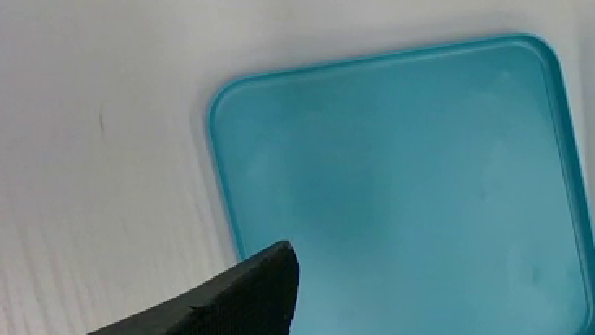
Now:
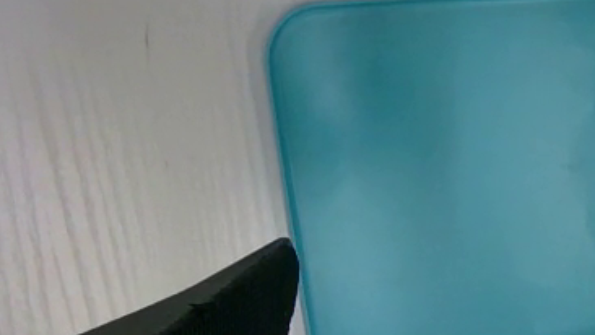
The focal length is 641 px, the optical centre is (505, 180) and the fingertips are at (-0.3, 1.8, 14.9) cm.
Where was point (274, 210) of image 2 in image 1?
[226, 261]
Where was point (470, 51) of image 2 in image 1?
[387, 103]
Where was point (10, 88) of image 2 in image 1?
out of view
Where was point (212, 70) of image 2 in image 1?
[160, 142]
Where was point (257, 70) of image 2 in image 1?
[200, 138]
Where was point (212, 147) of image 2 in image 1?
[165, 210]
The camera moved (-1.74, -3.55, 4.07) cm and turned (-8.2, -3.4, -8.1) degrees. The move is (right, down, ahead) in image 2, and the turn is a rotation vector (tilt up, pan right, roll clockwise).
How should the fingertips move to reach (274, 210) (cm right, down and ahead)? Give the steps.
In image 1: (226, 261)
Lens distortion: small
With the camera's turn undone = (226, 261) rotated by (8.2, 3.4, 8.1) degrees = (269, 132)
Disparity in y = 132 - 210 = -78 px
Pixels from centre = 132 - 180 = -48 px
Depth = (focal length * move down - pixels from centre * move ahead) / disparity = (641 * (-3.55) - (-48) * 4.07) / (-78) = (-2275.55 - (-195.36)) / (-78) = -2080.19 / (-78) = 26.7 cm
Right of the camera = (x - centre x) * depth / focal length = (274 - 505) * 26.7 / 641 = -9.6 cm
Down from the camera = (y - centre y) * depth / focal length = (210 - 180) * 26.7 / 641 = 1.2 cm
Offset = (right, down, depth) - fingertips = (-9.6, 1.2, 26.7) - (-0.3, 1.8, 14.9) = (-9.3, -0.6, 11.8) cm
Is that point where the fingertips would close? no
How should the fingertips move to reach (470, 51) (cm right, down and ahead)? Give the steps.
In image 1: (387, 103)
Lens distortion: small
With the camera's turn undone = (387, 103) rotated by (8.2, 3.4, 8.1) degrees = (442, -5)
Disparity in y = -5 - 51 = -56 px
Pixels from centre = -5 - 180 = -185 px
Depth = (focal length * move down - pixels from centre * move ahead) / disparity = (641 * (-3.55) - (-185) * 4.07) / (-56) = (-2275.55 - (-752.95)) / (-56) = -1522.6 / (-56) = 27.2 cm
Right of the camera = (x - centre x) * depth / focal length = (470 - 505) * 27.2 / 641 = -1.5 cm
Down from the camera = (y - centre y) * depth / focal length = (51 - 180) * 27.2 / 641 = -5.5 cm
Offset = (right, down, depth) - fingertips = (-1.5, -5.5, 27.2) - (-0.3, 1.8, 14.9) = (-1.2, -7.3, 12.3) cm
Is that point where the fingertips would close? no
